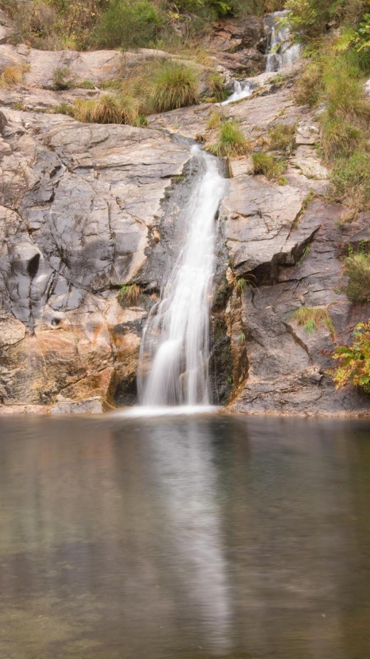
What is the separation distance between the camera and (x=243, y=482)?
5.98 meters

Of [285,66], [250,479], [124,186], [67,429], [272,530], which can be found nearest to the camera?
[272,530]

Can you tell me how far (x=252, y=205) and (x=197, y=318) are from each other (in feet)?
8.34

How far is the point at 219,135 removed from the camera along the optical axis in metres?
13.9

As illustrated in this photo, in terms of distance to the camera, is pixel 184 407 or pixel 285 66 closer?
pixel 184 407

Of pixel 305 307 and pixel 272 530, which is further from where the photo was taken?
pixel 305 307

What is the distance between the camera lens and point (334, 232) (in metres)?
11.0

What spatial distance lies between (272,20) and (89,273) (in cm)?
1329

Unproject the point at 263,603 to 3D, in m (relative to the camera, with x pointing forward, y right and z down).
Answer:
(3.50, 0.44, 1.53)

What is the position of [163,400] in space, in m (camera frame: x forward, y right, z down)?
(10.33, -0.35, 1.18)

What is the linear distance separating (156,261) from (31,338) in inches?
105

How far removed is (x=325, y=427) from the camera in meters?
8.35

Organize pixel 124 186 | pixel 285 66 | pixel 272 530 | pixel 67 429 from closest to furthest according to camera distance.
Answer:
1. pixel 272 530
2. pixel 67 429
3. pixel 124 186
4. pixel 285 66

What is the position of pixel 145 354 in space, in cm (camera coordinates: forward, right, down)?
(1065, -67, 42)

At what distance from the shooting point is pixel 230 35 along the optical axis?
20.2m

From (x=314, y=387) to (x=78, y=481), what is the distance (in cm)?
461

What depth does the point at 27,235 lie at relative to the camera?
12.2 meters

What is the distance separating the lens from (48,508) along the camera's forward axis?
17.2ft

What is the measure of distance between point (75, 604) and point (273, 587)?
116cm

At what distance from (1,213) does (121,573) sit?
999 cm

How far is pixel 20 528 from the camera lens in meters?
4.73

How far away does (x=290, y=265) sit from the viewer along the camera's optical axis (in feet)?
35.3

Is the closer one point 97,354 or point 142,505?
point 142,505
